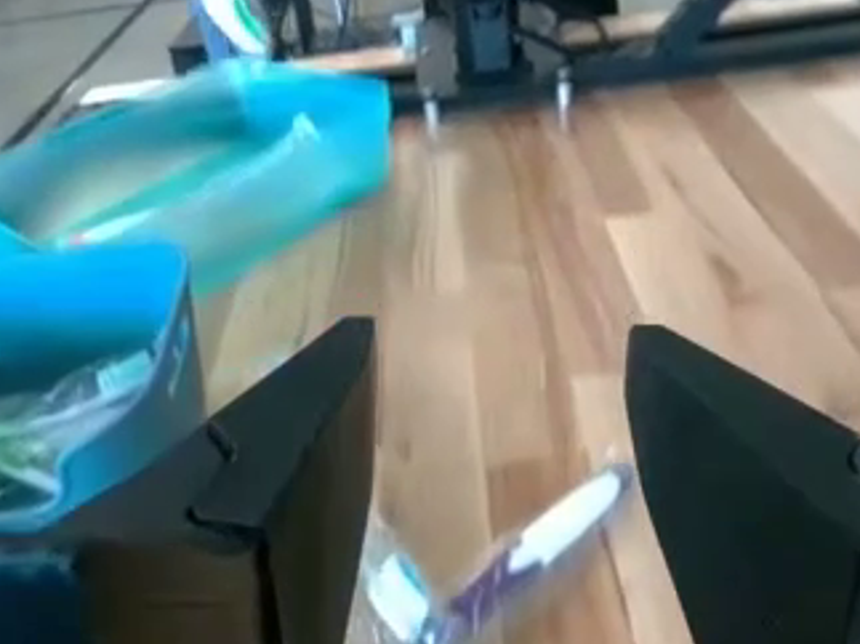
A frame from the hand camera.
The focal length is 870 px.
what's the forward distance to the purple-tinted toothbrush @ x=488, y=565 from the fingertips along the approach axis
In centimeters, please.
~16.0 centimeters

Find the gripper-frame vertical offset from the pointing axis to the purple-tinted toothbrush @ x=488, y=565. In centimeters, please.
down 17.2 centimeters

